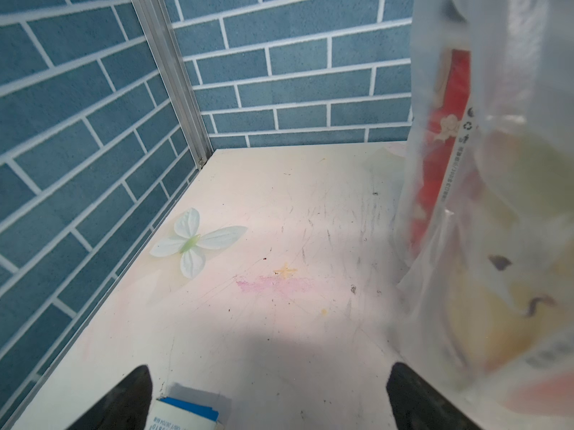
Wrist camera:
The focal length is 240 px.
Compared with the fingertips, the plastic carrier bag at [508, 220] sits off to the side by 3.3 in to the right.
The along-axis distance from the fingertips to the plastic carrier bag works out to 0.6 in.
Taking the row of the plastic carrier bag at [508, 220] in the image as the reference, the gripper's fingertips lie below it.
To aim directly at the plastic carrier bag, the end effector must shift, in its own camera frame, up.
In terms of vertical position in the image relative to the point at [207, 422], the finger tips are further up.
